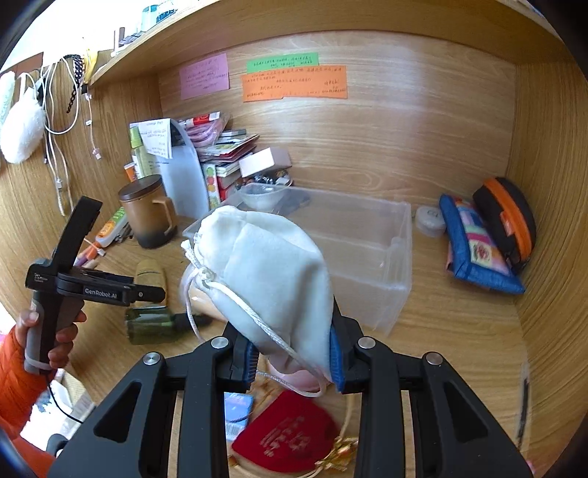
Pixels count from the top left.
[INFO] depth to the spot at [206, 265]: 88 mm.
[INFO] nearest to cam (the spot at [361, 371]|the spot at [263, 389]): The spot at [361, 371].
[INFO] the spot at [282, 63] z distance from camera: 313 mm.
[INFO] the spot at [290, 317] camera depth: 87 mm.
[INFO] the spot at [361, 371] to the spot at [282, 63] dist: 446 mm.
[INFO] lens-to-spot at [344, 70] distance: 289 mm.
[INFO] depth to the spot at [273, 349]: 84 mm.
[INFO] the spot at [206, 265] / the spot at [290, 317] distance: 40 mm.
